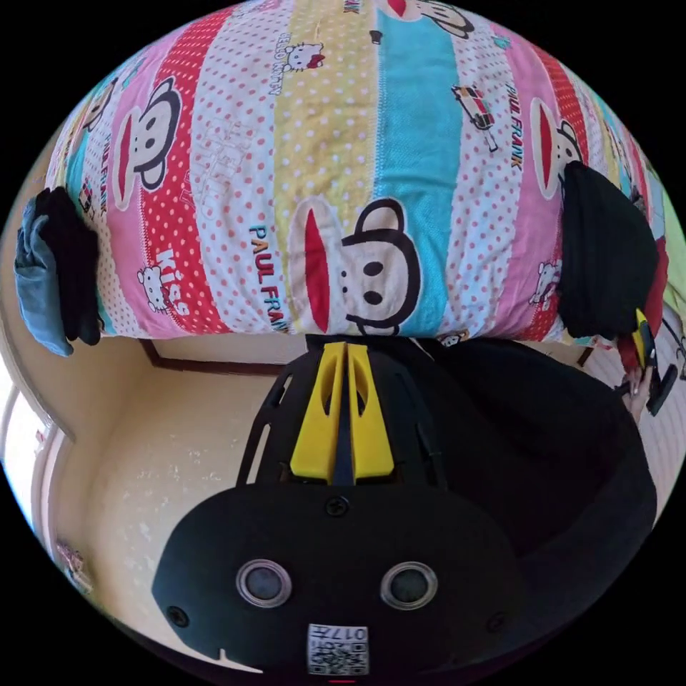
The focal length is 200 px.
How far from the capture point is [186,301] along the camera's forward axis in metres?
0.256

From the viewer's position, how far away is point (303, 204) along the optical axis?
0.649ft

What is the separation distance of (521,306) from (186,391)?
5.338ft

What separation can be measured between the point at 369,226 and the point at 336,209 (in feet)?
0.144

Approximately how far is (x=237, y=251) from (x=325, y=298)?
0.136 m

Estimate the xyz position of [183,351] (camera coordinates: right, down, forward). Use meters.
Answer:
(-1.225, 0.011, 1.203)

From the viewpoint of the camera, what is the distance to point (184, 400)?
1.012m

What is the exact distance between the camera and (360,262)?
243mm

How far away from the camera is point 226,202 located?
0.595 ft

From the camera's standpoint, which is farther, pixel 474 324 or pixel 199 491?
pixel 199 491

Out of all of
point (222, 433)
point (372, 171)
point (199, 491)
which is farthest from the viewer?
point (222, 433)

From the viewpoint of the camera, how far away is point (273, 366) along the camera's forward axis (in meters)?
1.294

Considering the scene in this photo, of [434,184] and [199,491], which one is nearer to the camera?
[434,184]

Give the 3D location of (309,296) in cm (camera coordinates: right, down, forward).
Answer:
(-5.3, -7.4, 26.9)

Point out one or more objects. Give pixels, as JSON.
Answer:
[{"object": "bed", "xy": [429, 143]}, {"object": "black garment", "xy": [71, 265]}]

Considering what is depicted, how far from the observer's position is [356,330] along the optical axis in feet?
1.028

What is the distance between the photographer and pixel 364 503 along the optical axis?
4.8 centimetres

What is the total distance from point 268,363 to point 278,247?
1.170 metres
